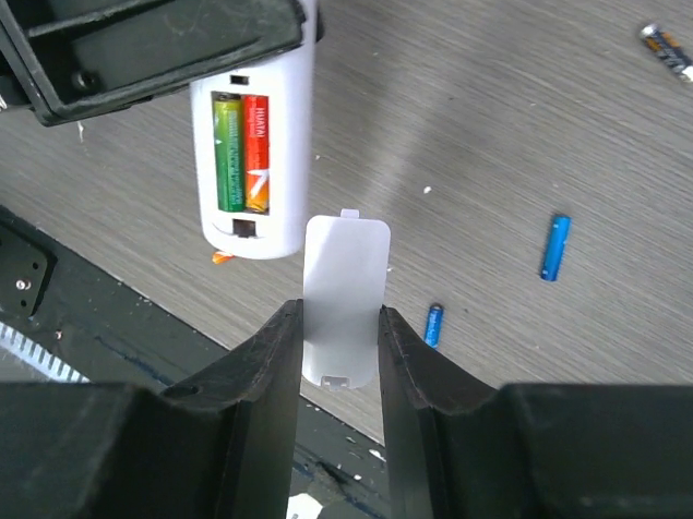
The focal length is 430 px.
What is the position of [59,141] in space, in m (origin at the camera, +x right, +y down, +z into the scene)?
(-0.233, -0.096, 0.344)

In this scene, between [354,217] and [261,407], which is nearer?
[261,407]

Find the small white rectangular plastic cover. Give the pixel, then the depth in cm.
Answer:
(344, 276), 13.8 cm

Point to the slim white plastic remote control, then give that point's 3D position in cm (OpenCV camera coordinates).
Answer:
(252, 164), at (-3.4, -3.5, 15.7)

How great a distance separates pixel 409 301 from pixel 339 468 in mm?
156

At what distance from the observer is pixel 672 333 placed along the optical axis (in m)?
0.275

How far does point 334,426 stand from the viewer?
343 millimetres

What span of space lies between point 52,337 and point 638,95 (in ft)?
1.606

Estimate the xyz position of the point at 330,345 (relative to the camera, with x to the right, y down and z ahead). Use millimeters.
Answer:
(-6, 29, 147)

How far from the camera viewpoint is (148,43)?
13.4cm

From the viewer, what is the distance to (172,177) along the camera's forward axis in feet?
1.080

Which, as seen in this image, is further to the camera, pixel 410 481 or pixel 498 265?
pixel 498 265

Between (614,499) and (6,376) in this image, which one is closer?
(614,499)

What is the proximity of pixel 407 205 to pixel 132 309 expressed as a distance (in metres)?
0.246

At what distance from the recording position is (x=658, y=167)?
0.258 meters

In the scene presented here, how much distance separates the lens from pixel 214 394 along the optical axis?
0.230 feet

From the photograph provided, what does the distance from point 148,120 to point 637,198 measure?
34.5 centimetres

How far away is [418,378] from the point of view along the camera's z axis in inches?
3.21

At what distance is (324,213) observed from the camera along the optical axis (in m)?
0.309
